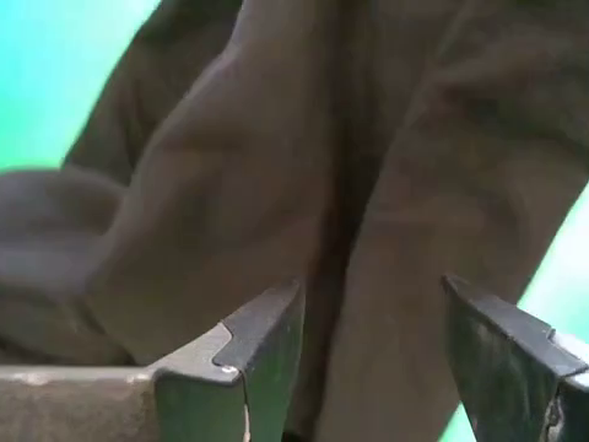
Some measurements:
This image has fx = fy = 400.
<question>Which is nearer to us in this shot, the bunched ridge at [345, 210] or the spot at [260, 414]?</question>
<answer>spot at [260, 414]</answer>
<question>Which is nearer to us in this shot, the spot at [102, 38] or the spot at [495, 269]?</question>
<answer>spot at [495, 269]</answer>
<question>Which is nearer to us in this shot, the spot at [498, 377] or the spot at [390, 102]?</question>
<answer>spot at [498, 377]</answer>
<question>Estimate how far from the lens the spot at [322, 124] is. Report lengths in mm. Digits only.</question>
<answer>137</answer>
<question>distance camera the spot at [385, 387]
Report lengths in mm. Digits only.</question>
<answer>144</answer>
